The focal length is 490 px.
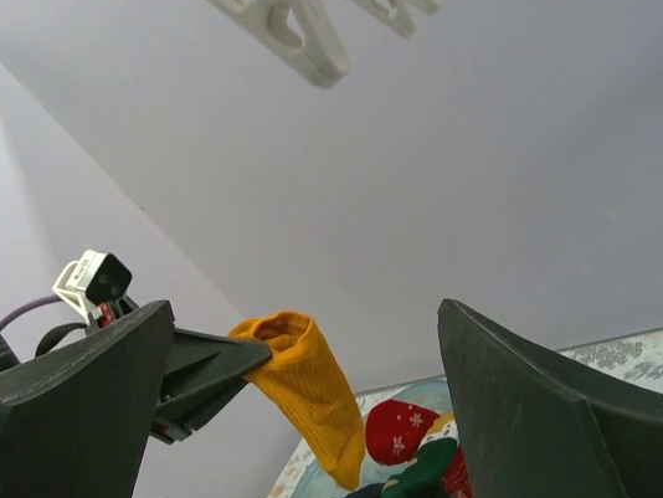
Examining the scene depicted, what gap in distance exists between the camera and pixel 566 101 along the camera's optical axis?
1.507ft

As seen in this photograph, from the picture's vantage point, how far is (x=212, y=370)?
1.073 ft

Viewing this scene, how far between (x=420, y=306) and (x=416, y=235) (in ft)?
0.404

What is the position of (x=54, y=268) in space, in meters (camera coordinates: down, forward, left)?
(0.033, 0.777, 0.457)

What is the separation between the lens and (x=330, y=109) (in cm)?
59.1

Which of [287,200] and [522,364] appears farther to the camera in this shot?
[287,200]

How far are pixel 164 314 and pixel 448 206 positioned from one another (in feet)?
1.613

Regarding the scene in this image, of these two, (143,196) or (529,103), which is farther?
(143,196)

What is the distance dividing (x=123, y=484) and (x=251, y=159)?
0.628m

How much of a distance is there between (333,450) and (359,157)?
0.382m

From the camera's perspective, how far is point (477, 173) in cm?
54.5

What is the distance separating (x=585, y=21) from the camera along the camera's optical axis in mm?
417

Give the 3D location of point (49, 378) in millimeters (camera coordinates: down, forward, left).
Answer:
(23, 84, 50)

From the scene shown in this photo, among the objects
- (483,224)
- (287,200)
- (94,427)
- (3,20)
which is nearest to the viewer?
(94,427)

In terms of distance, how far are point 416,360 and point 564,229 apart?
1.109 feet

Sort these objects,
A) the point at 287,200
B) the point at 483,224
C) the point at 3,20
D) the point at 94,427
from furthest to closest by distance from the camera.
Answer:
1. the point at 3,20
2. the point at 287,200
3. the point at 483,224
4. the point at 94,427

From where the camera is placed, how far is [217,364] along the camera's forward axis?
1.079 feet

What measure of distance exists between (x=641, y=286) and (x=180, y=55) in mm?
626

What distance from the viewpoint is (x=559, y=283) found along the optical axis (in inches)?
22.54

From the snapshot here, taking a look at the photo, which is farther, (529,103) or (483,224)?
(483,224)

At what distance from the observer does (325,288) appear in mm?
791

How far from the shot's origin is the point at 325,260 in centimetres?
75.1

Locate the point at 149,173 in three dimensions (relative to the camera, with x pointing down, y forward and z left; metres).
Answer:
(-0.134, 0.845, 0.321)
